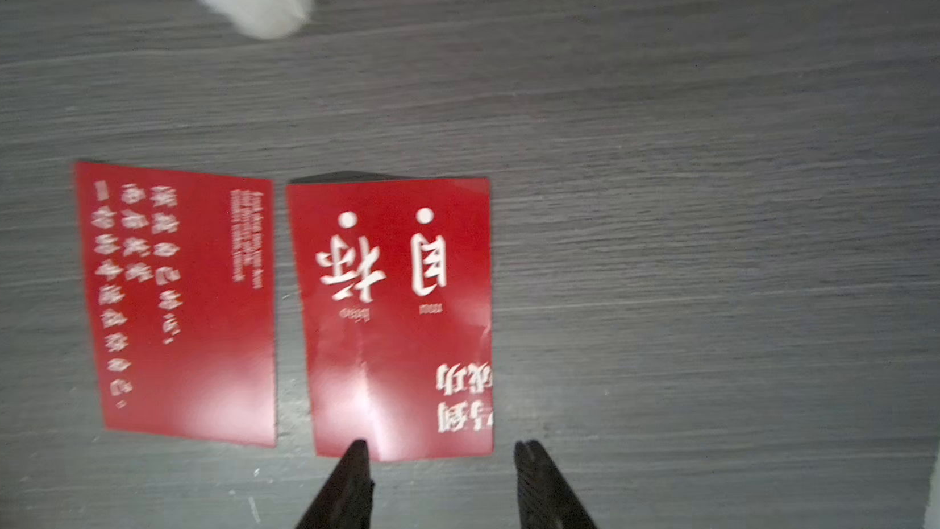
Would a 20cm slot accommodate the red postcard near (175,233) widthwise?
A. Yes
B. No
A
